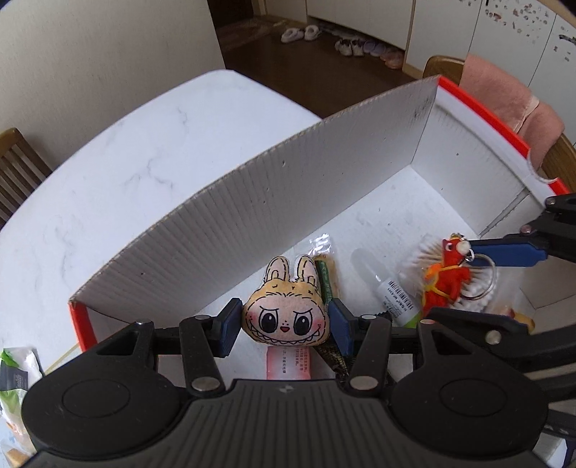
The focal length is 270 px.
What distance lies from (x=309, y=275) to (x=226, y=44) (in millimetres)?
2469

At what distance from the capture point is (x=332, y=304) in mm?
135

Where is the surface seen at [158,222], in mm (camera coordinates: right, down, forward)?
(-57, -8, 111)

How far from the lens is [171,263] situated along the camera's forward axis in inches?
5.32

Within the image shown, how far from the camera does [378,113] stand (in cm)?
14.8

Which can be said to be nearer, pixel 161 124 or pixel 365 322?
pixel 365 322

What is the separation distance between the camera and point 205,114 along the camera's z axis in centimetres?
30.4

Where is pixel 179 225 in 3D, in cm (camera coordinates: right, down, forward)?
(-5.0, -0.7, 12.0)

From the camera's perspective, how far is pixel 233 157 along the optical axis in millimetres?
267

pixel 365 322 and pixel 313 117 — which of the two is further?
pixel 313 117

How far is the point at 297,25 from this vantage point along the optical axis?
181.1 cm

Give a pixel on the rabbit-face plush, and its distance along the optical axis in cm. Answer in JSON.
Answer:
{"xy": [286, 313], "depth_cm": 14.0}

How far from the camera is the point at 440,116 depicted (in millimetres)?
170

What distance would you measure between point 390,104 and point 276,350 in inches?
6.83

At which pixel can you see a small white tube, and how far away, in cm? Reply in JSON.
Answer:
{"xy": [387, 284], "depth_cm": 17.7}

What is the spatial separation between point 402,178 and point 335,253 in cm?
10.1

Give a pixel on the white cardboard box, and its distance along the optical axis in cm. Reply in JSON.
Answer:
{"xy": [252, 202], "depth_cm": 14.2}

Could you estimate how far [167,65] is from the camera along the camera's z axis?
837 mm

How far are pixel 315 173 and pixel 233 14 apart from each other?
2.925 meters

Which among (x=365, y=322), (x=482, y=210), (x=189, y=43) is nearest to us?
(x=365, y=322)
